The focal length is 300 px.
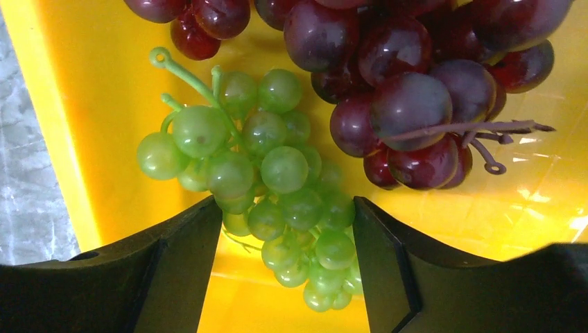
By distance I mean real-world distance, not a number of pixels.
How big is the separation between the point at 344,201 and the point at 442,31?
2.88 inches

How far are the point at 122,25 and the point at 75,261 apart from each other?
0.252 feet

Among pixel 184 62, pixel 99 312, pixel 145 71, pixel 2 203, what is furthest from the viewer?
pixel 2 203

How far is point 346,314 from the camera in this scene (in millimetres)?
185

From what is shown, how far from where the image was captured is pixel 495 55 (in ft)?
0.28

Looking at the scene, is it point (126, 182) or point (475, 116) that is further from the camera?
point (126, 182)

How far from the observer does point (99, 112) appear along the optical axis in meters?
0.10

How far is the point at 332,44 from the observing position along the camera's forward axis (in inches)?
3.08

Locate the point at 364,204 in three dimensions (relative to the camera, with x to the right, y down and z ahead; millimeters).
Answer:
(27, 16, 125)

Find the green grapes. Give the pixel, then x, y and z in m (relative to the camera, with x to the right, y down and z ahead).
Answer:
(277,173), at (-0.008, 0.003, 0.109)

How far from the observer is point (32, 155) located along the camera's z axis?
0.18 meters

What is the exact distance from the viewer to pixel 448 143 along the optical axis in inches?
3.34

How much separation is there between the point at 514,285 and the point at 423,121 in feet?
0.13

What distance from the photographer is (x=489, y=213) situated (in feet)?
0.53

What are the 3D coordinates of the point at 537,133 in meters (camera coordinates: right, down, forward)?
(0.110, -0.015, 0.137)

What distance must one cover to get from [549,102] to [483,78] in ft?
0.27

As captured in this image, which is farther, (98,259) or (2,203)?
(2,203)

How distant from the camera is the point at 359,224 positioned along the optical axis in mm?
127
